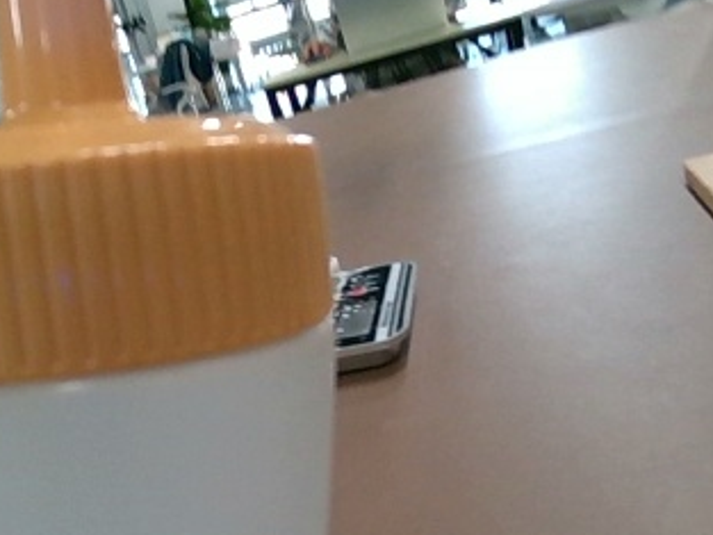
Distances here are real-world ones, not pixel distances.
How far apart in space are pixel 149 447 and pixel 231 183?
22mm

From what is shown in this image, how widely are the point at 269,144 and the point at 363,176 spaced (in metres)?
0.987

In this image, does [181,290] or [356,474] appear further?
[356,474]

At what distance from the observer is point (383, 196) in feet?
3.050

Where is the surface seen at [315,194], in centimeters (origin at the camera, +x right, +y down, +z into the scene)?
(-0.4, -0.6, 7.8)

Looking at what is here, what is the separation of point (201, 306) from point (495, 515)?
316 millimetres

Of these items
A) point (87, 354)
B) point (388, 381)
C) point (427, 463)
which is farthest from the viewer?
point (388, 381)

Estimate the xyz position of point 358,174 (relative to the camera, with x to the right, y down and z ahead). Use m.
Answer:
(0.000, -0.109, 1.074)

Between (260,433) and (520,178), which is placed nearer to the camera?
(260,433)

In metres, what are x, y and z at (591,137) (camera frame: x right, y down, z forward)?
(0.235, -0.129, 0.940)

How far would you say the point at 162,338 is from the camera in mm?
67

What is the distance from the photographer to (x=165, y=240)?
0.067m

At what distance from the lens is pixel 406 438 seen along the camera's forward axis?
0.439 metres

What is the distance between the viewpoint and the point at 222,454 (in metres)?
0.070

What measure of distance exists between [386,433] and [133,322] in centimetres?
39.3

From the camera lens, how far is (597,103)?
1.090 m

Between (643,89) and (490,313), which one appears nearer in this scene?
(490,313)

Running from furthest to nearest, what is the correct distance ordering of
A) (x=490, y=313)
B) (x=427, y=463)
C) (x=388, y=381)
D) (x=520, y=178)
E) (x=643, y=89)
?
(x=643, y=89) → (x=520, y=178) → (x=490, y=313) → (x=388, y=381) → (x=427, y=463)

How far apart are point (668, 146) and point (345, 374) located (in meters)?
0.441

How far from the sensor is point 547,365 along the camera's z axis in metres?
0.478

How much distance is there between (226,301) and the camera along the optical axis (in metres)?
0.070

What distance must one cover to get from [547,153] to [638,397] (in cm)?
53.4

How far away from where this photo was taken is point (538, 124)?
1068 mm
